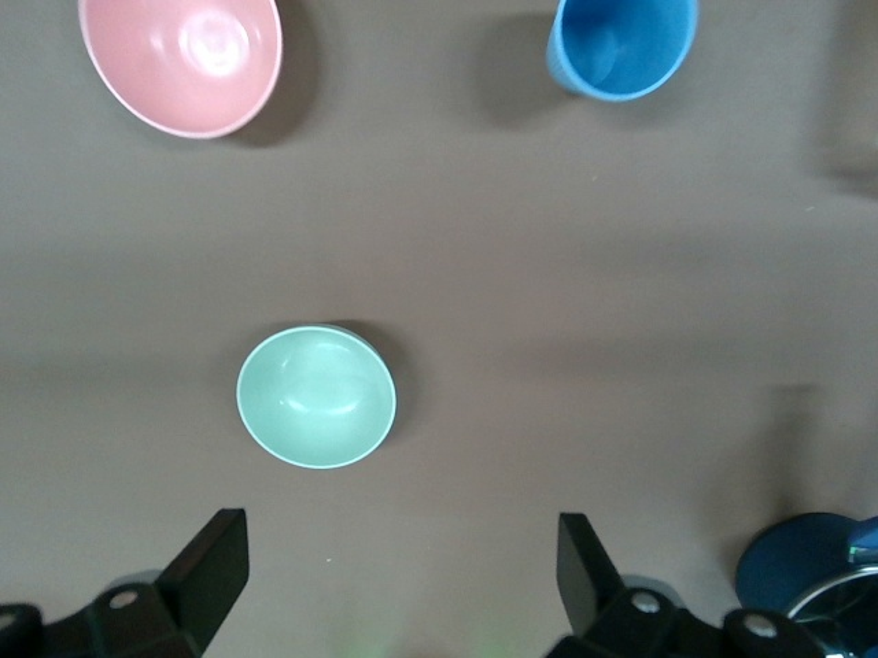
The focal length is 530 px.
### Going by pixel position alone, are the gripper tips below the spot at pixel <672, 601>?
No.

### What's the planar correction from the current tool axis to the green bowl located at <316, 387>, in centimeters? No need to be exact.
Move 10 cm to the left and 3 cm down.

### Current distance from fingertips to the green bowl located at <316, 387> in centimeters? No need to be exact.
About 35 cm straight-line.

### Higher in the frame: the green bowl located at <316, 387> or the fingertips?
The green bowl located at <316, 387> is higher in the frame.

